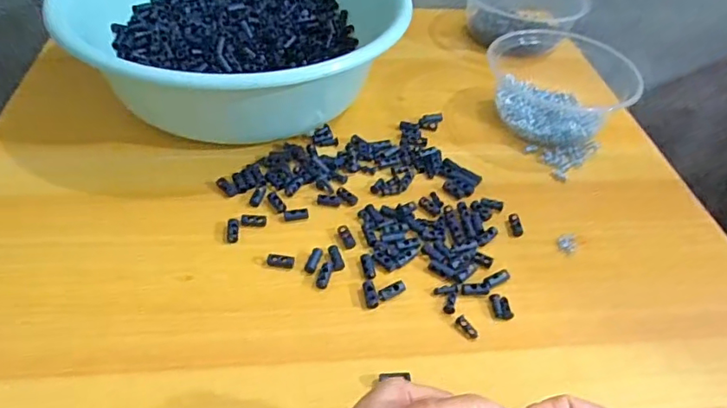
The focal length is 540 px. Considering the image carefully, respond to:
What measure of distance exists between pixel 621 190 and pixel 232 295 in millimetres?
333

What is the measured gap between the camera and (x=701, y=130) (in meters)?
0.923

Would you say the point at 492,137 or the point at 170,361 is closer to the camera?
the point at 170,361

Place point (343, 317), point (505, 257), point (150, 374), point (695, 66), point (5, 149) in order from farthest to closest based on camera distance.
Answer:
1. point (695, 66)
2. point (5, 149)
3. point (505, 257)
4. point (343, 317)
5. point (150, 374)

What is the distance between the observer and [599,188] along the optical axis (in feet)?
1.511

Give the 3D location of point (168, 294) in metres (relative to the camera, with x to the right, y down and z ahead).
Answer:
(-0.128, 0.059, 0.351)

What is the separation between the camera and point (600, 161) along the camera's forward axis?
1.574 ft

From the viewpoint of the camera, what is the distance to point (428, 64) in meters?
0.593

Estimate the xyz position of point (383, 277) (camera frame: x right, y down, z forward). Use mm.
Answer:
(14, 51, 373)

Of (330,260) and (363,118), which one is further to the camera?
(363,118)

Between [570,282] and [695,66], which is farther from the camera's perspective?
[695,66]

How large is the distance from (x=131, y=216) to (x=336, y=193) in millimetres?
153

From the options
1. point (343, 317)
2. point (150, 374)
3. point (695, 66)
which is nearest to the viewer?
point (150, 374)

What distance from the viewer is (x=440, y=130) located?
49.8cm

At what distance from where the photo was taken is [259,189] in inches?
16.67

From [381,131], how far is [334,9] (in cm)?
17.2

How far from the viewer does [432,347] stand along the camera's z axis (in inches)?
13.16

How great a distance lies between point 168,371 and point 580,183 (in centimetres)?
35.4

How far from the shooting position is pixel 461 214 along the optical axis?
1.367ft

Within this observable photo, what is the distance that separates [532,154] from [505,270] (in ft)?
0.495

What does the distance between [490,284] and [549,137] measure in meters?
0.173

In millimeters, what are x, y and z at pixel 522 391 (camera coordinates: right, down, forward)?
(94, 110, 316)

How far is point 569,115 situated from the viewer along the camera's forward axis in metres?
0.497
